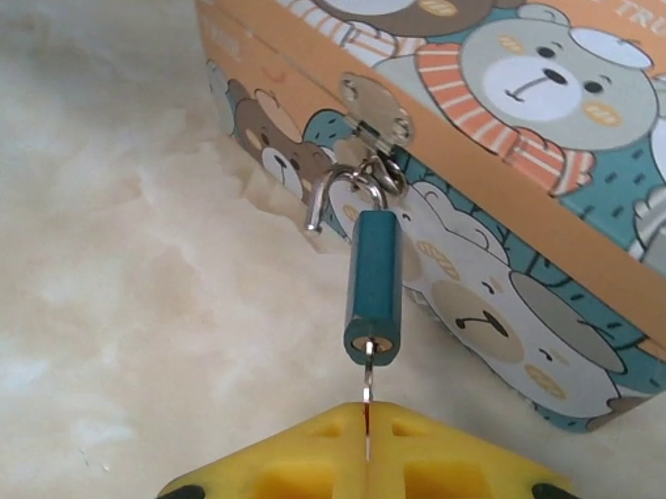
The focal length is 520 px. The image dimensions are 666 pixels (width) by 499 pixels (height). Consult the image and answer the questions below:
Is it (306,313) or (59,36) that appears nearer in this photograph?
(306,313)

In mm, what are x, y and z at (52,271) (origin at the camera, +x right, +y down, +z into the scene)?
(-84, 7, 159)

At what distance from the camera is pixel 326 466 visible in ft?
0.23

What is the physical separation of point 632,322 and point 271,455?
68 mm

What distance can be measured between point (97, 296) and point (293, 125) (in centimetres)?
7.7

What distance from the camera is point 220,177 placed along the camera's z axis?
18.2 centimetres

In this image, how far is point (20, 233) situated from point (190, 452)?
3.56 inches

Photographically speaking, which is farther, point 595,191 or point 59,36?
point 59,36

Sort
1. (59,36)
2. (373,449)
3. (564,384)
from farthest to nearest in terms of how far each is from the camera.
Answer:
(59,36), (564,384), (373,449)

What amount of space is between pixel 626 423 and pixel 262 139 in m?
0.14

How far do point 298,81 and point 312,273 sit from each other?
0.06m

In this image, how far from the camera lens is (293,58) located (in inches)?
4.91

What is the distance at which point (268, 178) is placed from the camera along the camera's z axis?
18.3 centimetres

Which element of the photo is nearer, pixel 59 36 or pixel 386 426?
pixel 386 426

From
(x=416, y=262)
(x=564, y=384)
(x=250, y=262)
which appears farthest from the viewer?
(x=250, y=262)

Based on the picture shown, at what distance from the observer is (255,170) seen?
18.4 centimetres

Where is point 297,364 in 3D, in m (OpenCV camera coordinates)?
(-0.010, 0.032, 0.146)

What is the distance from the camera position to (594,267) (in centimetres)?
9.0

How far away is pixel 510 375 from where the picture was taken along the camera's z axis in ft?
0.46

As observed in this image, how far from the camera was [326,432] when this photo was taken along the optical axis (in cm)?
8.1

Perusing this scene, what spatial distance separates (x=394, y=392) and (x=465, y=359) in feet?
0.08

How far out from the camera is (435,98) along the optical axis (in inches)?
4.05

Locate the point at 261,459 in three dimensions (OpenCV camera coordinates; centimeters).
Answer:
(-1.0, 2.9, 7.2)
